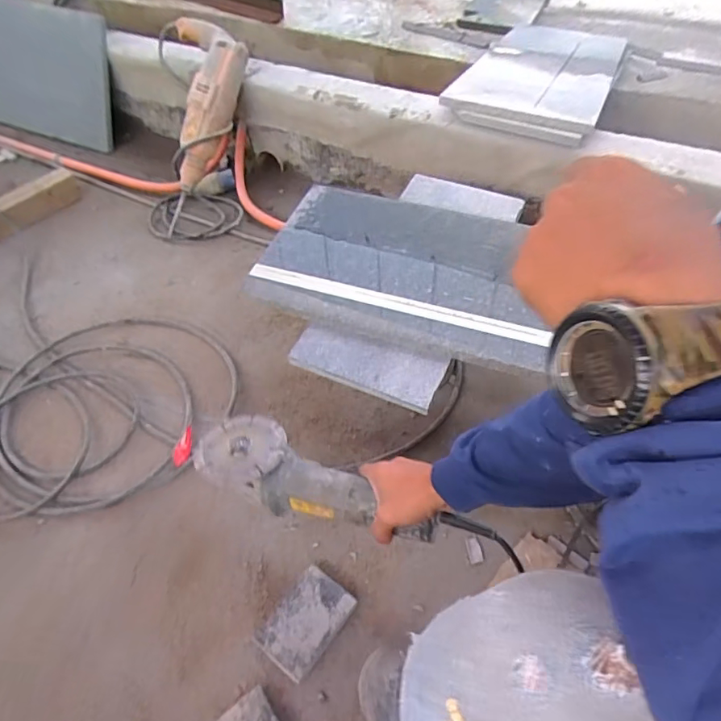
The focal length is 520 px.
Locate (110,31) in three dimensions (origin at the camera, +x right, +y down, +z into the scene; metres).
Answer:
(-0.592, -0.781, 1.235)

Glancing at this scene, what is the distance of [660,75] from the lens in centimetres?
121.8

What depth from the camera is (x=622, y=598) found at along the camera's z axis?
0.191 meters

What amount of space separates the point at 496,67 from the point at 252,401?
84.9cm

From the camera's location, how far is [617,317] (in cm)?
19.2

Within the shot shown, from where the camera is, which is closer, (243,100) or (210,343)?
(210,343)

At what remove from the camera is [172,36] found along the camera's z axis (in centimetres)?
113.7

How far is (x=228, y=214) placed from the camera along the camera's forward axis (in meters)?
1.173

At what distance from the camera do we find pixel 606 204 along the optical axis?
0.230 meters

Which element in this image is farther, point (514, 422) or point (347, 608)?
point (347, 608)

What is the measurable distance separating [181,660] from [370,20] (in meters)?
1.501

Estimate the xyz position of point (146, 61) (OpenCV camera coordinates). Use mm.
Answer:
(-476, -664, 1157)

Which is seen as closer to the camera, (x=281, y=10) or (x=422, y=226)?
(x=422, y=226)

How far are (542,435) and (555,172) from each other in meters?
0.756

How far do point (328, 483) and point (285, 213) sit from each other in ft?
2.461

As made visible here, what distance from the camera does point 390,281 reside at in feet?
2.415

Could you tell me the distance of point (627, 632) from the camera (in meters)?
0.183

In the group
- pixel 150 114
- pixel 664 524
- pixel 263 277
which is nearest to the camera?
pixel 664 524

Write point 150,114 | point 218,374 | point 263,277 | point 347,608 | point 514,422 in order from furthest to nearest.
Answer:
point 150,114
point 218,374
point 263,277
point 347,608
point 514,422

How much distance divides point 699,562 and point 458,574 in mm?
582

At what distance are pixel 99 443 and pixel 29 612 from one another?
24.5cm

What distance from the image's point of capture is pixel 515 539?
0.724 meters

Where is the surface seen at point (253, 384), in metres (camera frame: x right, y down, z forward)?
(-0.188, 0.042, 0.915)
